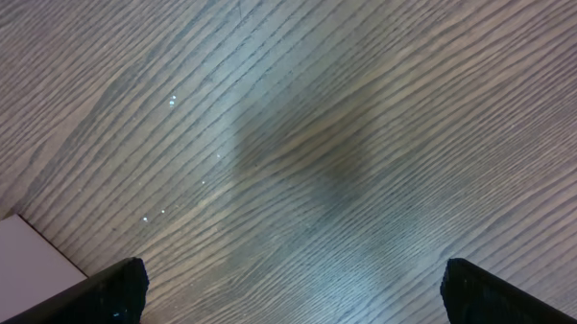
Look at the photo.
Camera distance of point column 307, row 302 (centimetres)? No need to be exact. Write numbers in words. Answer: twenty-nine centimetres
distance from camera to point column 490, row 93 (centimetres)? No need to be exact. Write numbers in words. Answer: twenty-five centimetres
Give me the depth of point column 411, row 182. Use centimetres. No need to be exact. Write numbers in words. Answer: twenty-seven centimetres
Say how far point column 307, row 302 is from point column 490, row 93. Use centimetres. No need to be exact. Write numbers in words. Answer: twenty-four centimetres
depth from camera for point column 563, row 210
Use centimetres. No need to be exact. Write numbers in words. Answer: twenty-seven centimetres
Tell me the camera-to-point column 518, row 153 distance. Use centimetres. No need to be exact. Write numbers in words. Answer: twenty-six centimetres
